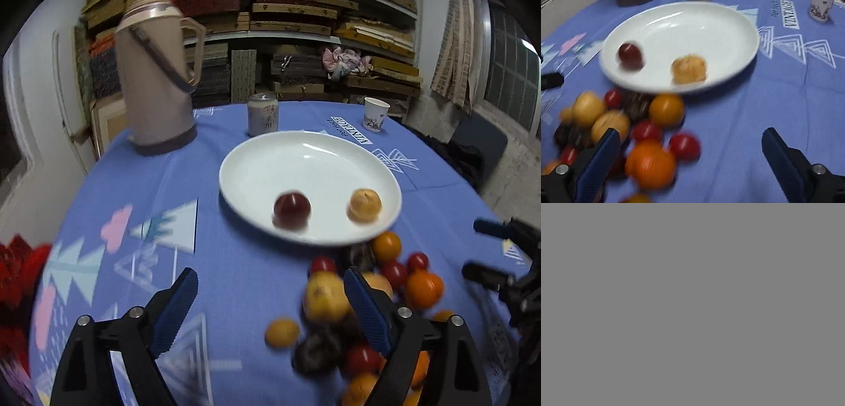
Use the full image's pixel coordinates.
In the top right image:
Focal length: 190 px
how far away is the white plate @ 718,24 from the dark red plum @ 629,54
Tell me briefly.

It's about 18 cm.

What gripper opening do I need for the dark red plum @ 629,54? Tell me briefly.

My estimate is 3 cm.

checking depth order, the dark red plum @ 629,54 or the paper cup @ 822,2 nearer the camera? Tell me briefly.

The dark red plum is closer to the camera.

